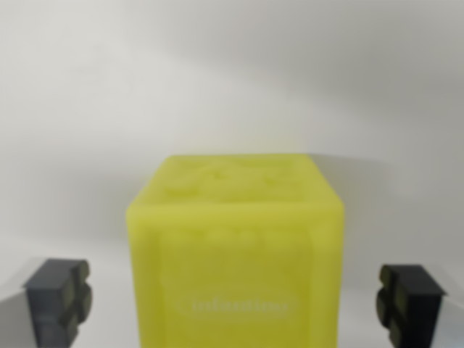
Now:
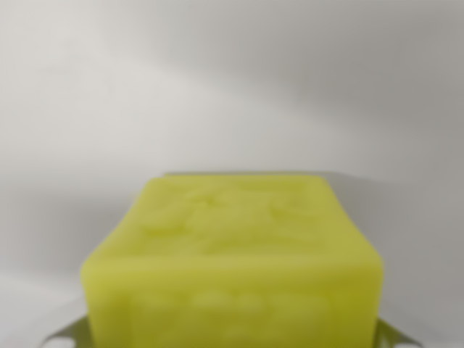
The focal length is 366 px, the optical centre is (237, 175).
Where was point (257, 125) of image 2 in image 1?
[252, 114]
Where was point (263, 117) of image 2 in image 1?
[257, 107]
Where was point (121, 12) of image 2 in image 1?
[140, 21]
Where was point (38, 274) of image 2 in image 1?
[67, 242]
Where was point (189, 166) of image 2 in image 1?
[196, 149]
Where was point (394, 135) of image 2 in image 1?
[366, 123]
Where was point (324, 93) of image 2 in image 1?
[307, 87]
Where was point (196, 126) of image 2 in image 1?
[202, 115]
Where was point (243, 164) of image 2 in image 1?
[240, 147]
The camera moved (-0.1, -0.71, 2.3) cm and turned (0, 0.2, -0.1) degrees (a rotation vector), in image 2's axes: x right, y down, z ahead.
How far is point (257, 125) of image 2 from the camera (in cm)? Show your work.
Same point in image 1: (252, 114)
Lens distortion: small
Without the rotation = (252, 114) rotated by (0, -0.2, 0.1) degrees = (251, 114)
Parallax in y = 114 - 125 = -11 px
Pixels from centre = 114 - 175 = -61 px
Depth = (focal length * move down - pixels from centre * move ahead) / parallax = (366 * (-0.71) - (-61) * 2.3) / (-11) = (-259.86 - (-140.3)) / (-11) = -119.56 / (-11) = 10.9 cm
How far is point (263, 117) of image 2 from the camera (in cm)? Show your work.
Same point in image 1: (257, 107)
Lens distortion: small
Without the rotation = (257, 107) rotated by (0, -0.2, 0.1) degrees = (256, 107)
Parallax in y = 107 - 117 = -10 px
Pixels from centre = 107 - 175 = -68 px
Depth = (focal length * move down - pixels from centre * move ahead) / parallax = (366 * (-0.71) - (-68) * 2.3) / (-10) = (-259.86 - (-156.4)) / (-10) = -103.46 / (-10) = 10.3 cm
